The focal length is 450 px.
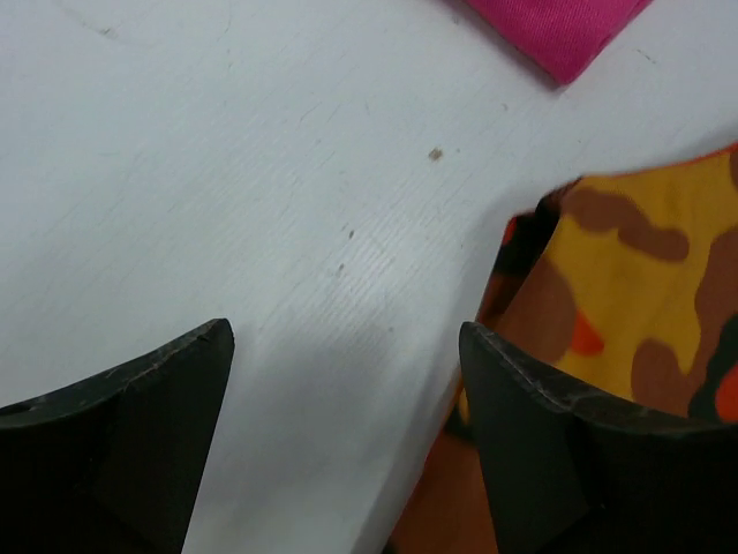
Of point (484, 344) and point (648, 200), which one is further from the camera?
point (648, 200)

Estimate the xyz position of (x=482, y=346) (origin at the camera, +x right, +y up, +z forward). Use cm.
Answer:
(3.3, -1.8, 12.3)

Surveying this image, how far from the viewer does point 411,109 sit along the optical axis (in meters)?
0.217

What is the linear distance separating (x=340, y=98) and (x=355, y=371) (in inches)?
5.00

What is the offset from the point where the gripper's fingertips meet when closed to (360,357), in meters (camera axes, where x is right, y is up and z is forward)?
(0.005, -0.016, 0.047)

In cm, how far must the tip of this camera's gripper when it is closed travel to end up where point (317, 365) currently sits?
5.1

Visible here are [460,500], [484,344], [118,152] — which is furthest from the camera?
[118,152]

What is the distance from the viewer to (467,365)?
0.465ft

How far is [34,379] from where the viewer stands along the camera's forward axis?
0.182 metres

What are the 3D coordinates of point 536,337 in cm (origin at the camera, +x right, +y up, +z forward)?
(6.9, -2.2, 17.7)

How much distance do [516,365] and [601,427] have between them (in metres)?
0.040

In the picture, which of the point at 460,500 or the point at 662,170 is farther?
the point at 662,170

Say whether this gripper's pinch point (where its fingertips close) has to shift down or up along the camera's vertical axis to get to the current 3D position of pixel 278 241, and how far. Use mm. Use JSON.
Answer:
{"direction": "up", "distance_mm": 34}

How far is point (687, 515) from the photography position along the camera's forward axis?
0.050 metres

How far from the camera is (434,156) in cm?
21.5

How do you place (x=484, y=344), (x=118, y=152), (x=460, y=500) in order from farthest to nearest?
(x=118, y=152)
(x=460, y=500)
(x=484, y=344)

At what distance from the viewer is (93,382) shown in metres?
0.093

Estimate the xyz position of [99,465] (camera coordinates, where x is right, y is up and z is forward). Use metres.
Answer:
(-0.045, -0.032, 0.077)

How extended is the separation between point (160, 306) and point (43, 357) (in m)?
0.050

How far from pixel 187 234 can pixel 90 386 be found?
11.6 centimetres

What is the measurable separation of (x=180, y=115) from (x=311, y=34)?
0.245ft

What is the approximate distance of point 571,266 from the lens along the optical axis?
0.183m

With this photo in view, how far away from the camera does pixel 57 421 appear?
0.068m

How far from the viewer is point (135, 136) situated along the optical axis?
201 millimetres

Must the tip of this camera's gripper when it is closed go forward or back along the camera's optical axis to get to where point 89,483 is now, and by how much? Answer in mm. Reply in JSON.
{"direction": "back", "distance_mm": 75}

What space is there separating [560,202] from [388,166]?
78mm
